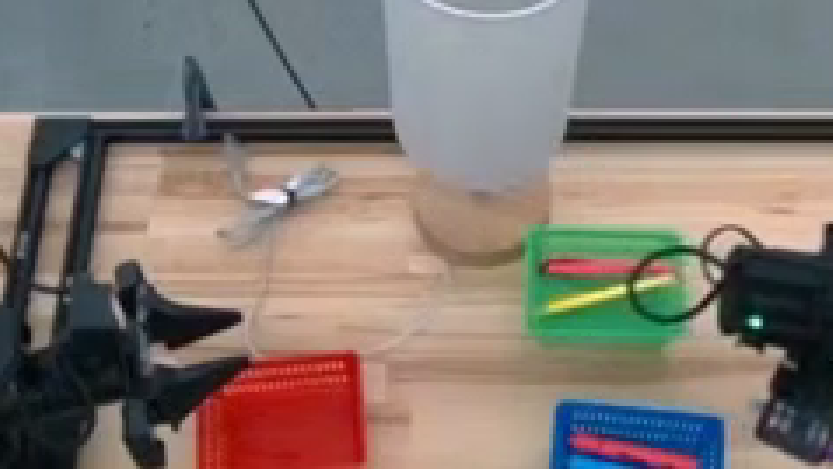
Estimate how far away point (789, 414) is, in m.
0.84
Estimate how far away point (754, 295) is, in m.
0.76
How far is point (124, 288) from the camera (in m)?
0.91
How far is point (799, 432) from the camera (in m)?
0.83
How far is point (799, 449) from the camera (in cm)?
83.1
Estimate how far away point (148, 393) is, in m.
0.85
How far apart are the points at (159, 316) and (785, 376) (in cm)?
50.7
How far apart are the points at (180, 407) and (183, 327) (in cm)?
7.4
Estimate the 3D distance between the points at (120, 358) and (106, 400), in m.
0.04
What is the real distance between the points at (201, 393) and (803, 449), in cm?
46.9
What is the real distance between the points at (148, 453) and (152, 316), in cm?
12.8
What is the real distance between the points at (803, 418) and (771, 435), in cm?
2.7
